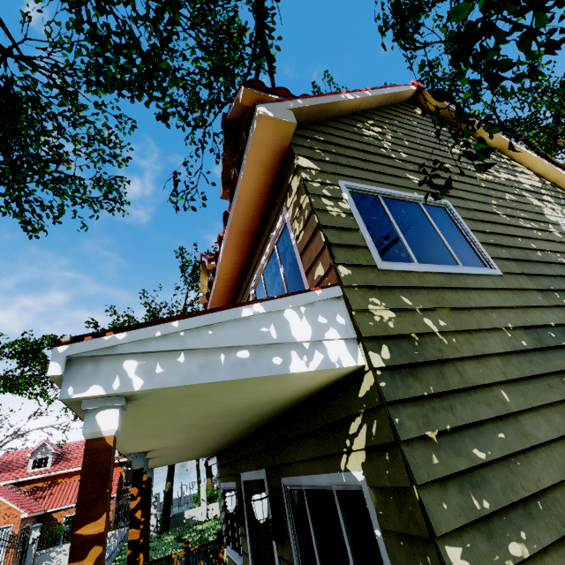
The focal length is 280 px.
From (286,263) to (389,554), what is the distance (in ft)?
9.66

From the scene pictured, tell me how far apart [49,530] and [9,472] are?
27.2 feet

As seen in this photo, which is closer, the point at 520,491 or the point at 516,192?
the point at 520,491

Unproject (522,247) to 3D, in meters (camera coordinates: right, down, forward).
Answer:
(3.64, -0.53, 4.29)

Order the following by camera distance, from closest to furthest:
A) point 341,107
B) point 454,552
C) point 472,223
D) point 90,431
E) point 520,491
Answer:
1. point 90,431
2. point 454,552
3. point 520,491
4. point 472,223
5. point 341,107

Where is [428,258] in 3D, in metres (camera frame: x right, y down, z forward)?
(1.74, -0.29, 3.37)

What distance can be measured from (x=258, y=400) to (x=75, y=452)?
135ft

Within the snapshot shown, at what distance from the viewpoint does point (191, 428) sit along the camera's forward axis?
10.3 ft

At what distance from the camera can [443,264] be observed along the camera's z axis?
11.2 ft

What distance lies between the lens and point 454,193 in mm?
4570

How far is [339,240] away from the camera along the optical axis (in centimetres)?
290

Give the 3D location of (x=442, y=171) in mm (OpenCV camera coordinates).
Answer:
(2820, -1950, 4973)

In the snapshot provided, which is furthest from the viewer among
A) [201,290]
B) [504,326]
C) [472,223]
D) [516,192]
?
[201,290]

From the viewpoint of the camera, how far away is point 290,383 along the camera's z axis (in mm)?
2238

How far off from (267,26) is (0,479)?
41.7 m

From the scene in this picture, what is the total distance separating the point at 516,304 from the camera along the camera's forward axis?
3.33m

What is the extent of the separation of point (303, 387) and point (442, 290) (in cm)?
183

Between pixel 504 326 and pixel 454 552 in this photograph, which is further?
pixel 504 326

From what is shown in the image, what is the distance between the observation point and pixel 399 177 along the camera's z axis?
14.0ft

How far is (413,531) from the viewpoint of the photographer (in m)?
1.76

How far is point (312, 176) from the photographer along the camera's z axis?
3443mm

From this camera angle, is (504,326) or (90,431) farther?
(504,326)

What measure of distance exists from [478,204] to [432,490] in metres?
4.50
